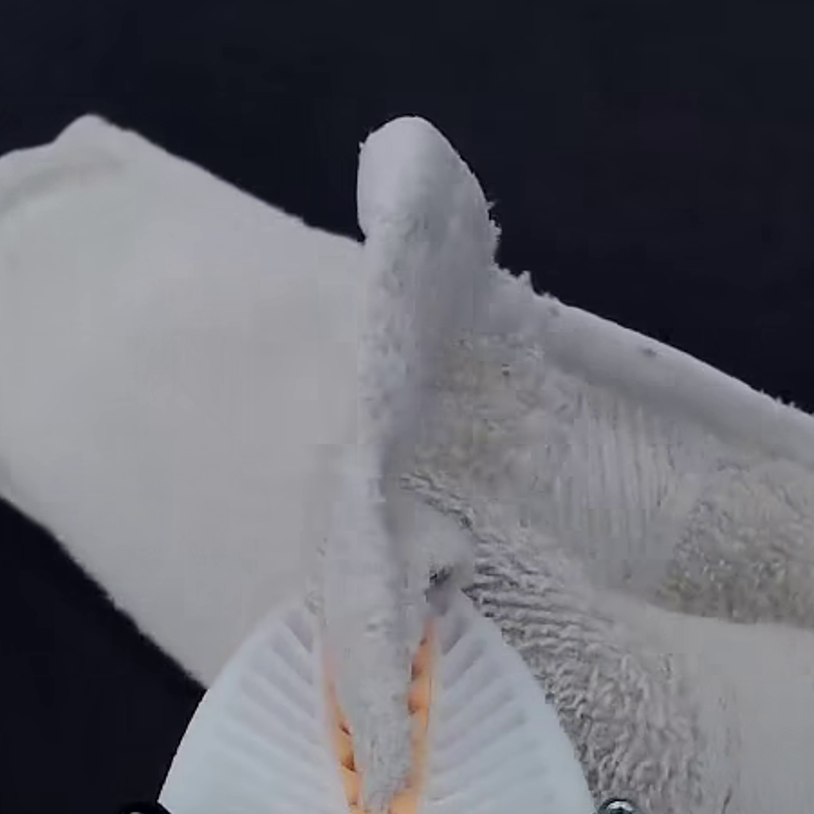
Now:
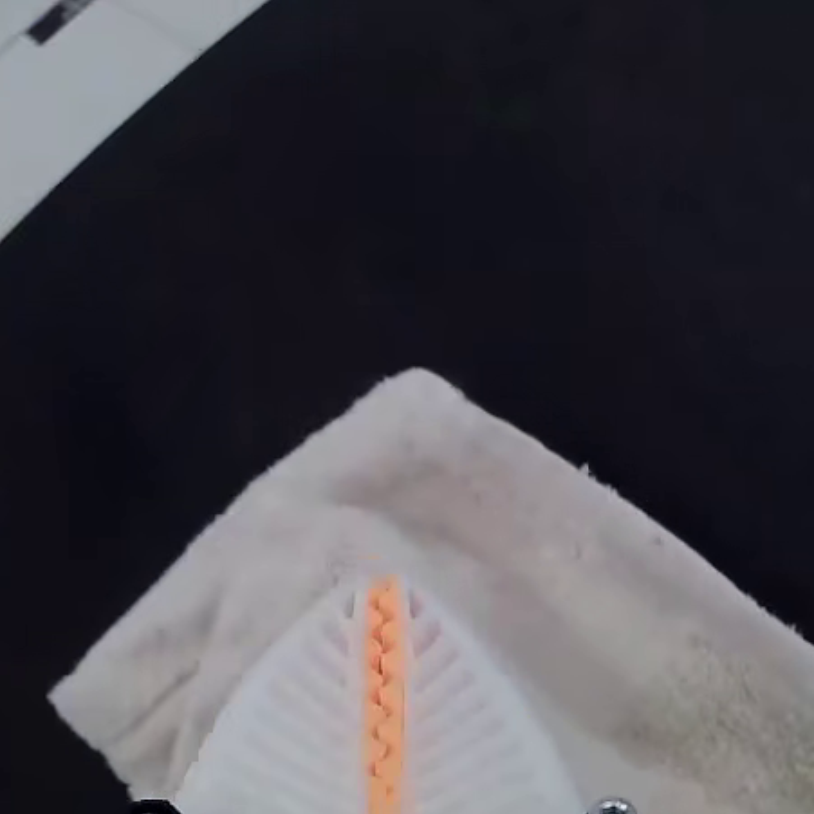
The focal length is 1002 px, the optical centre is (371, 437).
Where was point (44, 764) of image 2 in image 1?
out of view
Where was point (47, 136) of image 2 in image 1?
out of view
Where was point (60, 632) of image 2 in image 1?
out of view
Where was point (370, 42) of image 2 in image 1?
out of view
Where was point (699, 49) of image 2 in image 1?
out of view
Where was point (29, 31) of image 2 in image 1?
out of view
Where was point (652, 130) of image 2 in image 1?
out of view
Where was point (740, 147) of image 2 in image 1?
out of view
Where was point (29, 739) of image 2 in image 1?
out of view
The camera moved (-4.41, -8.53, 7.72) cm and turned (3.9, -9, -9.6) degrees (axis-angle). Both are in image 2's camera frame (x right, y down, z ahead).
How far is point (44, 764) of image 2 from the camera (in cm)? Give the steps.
Match in image 1: out of view, so can't triangulate
Depth by eye ≈ 24.9 cm
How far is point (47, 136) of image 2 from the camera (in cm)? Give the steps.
Match in image 1: out of view, so can't triangulate
Depth by eye ≈ 46.1 cm
